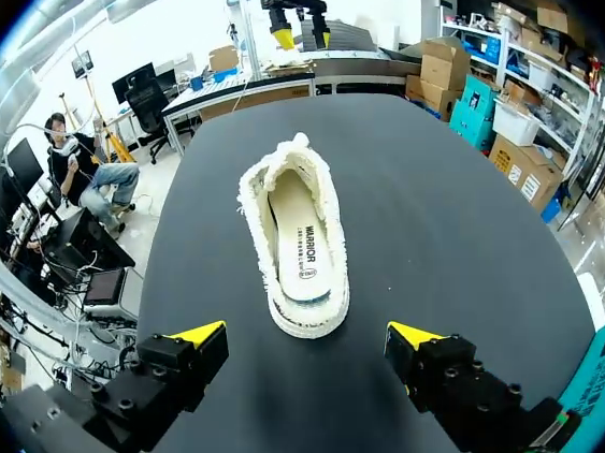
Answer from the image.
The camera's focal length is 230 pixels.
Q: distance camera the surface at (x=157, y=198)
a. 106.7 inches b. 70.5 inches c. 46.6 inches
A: b
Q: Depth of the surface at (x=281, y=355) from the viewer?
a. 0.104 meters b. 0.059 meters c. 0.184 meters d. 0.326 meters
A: c
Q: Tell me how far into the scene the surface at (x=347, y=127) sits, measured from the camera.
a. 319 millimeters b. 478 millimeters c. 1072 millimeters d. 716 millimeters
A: b
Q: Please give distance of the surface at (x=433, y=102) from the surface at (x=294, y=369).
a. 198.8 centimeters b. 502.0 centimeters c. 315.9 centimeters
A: a
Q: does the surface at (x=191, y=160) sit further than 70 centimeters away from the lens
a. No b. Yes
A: a
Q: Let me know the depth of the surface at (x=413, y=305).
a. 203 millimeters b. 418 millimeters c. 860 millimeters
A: a
